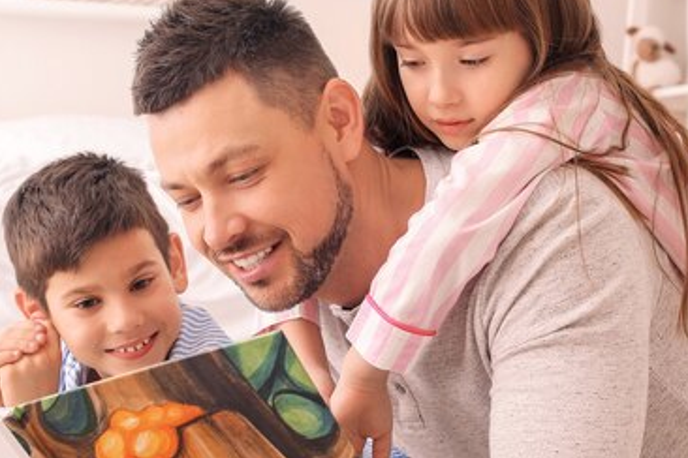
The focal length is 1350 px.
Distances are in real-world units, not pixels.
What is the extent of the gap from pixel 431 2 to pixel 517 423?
19.5 inches

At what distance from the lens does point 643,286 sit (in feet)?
3.68

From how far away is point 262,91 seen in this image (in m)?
1.22

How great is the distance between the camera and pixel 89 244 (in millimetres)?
1664

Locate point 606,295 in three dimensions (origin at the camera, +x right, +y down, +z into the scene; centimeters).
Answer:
(21, 5, 109)

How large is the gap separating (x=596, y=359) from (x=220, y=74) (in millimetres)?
416

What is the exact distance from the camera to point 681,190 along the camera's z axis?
1.23 metres

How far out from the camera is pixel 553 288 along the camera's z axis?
3.59 ft

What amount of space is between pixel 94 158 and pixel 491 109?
68cm

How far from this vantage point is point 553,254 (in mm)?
1107

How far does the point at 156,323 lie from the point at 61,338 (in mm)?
151

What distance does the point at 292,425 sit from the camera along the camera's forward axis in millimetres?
1008

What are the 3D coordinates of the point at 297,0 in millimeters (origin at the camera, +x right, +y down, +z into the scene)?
(-152, -752, 4463)

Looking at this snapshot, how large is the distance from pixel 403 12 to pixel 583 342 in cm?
48

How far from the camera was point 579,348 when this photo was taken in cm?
107

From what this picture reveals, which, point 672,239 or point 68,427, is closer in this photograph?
point 68,427

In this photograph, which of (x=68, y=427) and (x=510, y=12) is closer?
(x=68, y=427)

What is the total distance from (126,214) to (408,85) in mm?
449

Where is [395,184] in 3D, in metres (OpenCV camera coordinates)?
(0.05, -0.05, 1.38)

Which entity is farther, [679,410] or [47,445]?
[679,410]

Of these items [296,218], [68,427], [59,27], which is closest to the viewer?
[68,427]

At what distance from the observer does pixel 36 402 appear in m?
0.99

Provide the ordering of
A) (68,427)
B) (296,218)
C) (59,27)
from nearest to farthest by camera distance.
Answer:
(68,427)
(296,218)
(59,27)
